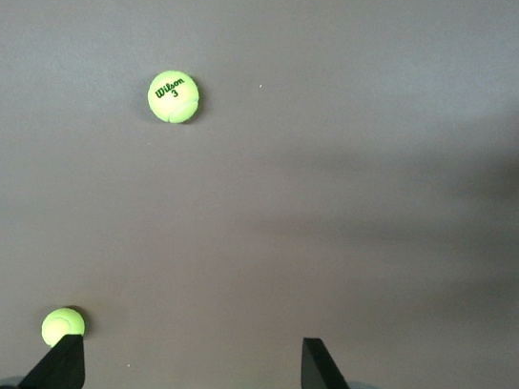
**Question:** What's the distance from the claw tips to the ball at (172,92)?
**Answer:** 39.3 cm

